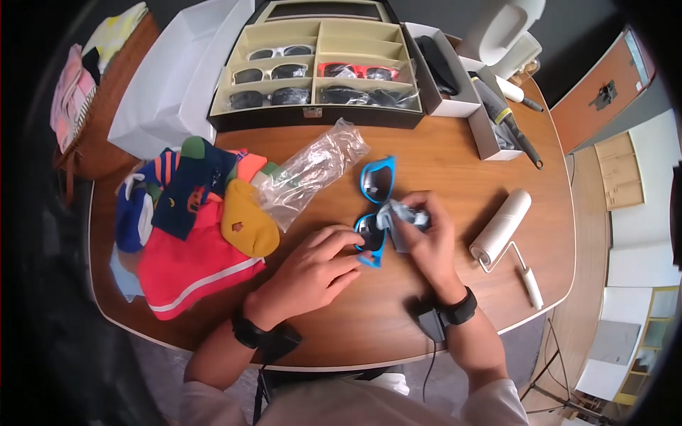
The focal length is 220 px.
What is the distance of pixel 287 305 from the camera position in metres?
0.236

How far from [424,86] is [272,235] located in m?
0.357

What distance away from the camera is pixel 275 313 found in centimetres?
23.3

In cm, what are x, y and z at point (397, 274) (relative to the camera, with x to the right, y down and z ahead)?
(6.6, 8.6, 31.5)

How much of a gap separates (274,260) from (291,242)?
3.6 centimetres

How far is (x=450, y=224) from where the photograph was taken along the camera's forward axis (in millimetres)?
257

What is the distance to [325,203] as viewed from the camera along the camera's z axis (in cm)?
31.4

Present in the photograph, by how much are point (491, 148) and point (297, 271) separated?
1.205 ft

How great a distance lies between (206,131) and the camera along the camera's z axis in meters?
0.260

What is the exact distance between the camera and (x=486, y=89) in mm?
320

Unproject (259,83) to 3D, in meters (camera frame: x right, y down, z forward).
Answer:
(-0.150, -0.212, 0.281)

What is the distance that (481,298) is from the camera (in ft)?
1.044

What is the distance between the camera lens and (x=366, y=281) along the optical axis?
310mm

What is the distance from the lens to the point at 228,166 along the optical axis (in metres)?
0.254

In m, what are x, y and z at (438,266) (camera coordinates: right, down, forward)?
(0.108, 0.064, 0.258)

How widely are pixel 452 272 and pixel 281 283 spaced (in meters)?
0.217

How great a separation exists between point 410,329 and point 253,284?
10.02 inches

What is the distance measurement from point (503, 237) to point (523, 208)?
76 mm
